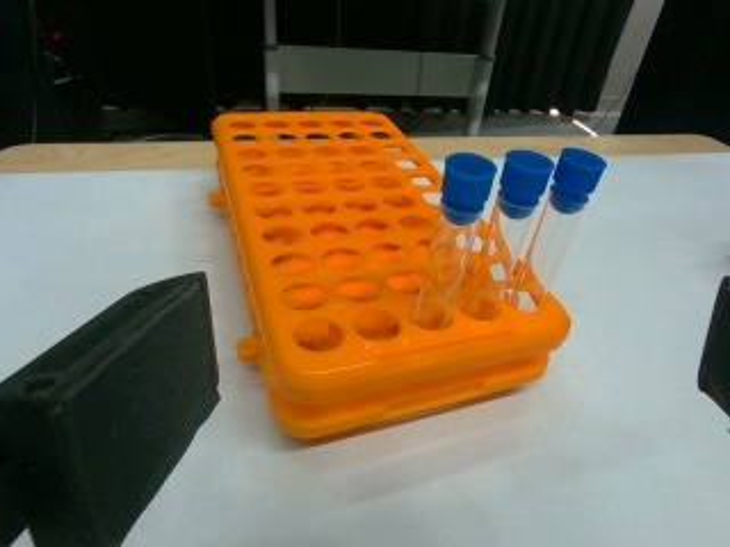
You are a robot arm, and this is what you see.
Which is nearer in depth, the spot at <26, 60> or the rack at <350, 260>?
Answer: the rack at <350, 260>
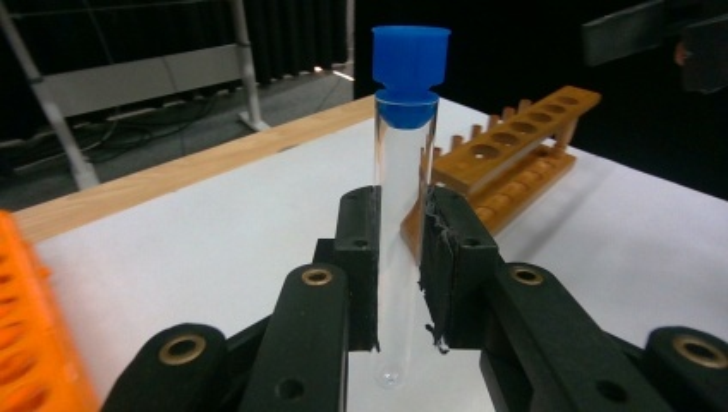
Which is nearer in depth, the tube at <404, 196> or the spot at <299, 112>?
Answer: the tube at <404, 196>
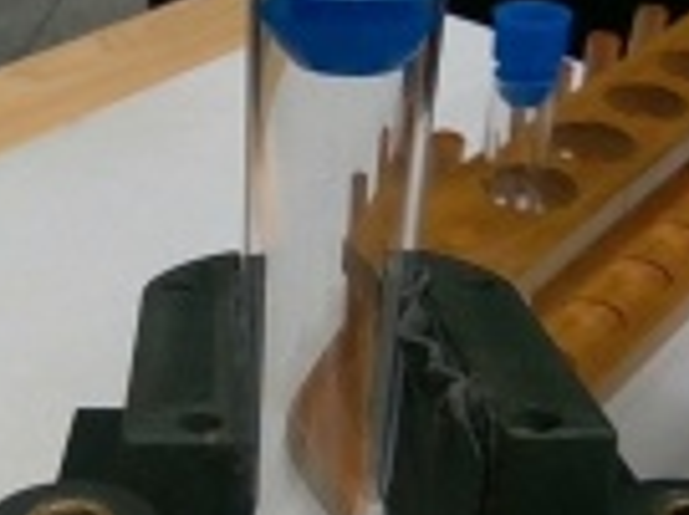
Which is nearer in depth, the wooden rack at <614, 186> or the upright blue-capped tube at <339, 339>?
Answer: the upright blue-capped tube
